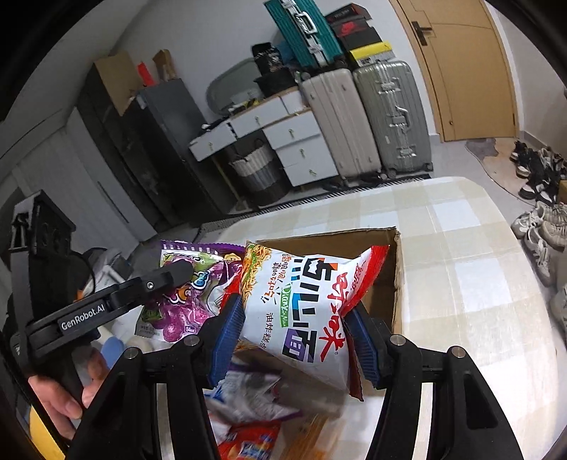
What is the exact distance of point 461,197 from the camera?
1.160 ft

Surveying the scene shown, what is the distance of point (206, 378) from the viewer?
2.51 inches

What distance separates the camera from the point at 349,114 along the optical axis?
1263 mm

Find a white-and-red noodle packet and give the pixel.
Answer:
(301, 301)

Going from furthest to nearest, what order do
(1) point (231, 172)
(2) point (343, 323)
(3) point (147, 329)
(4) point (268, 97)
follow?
(1) point (231, 172)
(4) point (268, 97)
(3) point (147, 329)
(2) point (343, 323)

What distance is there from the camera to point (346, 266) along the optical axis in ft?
0.388

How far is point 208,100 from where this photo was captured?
1.734 m

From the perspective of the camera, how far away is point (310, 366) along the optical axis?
4.12 inches

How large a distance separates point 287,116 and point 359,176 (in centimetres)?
72.5

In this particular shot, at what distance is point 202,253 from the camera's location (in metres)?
0.215

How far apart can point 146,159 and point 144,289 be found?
2483 millimetres

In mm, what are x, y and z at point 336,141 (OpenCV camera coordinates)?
(302, -765, 1436)

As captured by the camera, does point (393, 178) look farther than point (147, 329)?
Yes

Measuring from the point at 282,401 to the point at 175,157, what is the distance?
2.141 meters

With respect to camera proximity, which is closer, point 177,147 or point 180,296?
point 180,296

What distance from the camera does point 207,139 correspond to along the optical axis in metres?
1.552

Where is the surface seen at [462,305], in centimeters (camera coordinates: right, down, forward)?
(22.5, 8.1, 22.1)

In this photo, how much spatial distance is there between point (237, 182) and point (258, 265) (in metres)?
2.046
